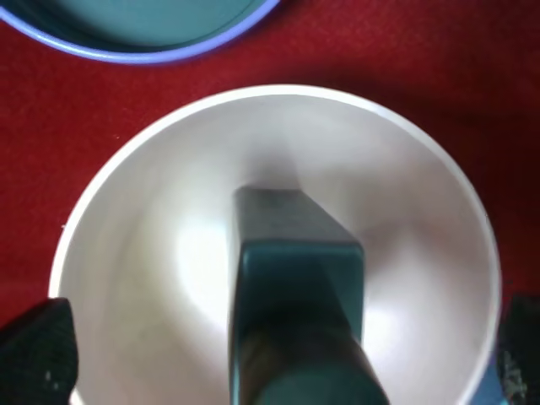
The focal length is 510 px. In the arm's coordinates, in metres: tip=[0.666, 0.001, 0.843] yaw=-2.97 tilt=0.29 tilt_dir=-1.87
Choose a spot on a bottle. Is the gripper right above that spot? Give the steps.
Bottle: pixel (295, 288)
Spot straight below the gripper: (288, 330)
Offset right in the picture ≈ 0.004 m
Offset up in the picture ≈ 0.006 m
Picture right, in the arm's axes = (cos(yaw), sin(yaw)) = (cos(-2.97), sin(-2.97)) = (-0.985, -0.171)
Picture up, in the arm's axes = (-sin(yaw), cos(yaw)) = (0.171, -0.985)
Move = offset right * picture right + offset up * picture up = 0.004 * (-0.985, -0.171) + 0.006 * (0.171, -0.985) = (-0.003, -0.007) m
Target = tip + move = (0.666, 0.001) + (-0.003, -0.007) = (0.663, -0.006) m
Distance to move = sqrt((-0.003)^2 + (-0.007)^2) = 0.008 m
Lined up (within 0.02 m)? 0.008 < 0.02, so yes
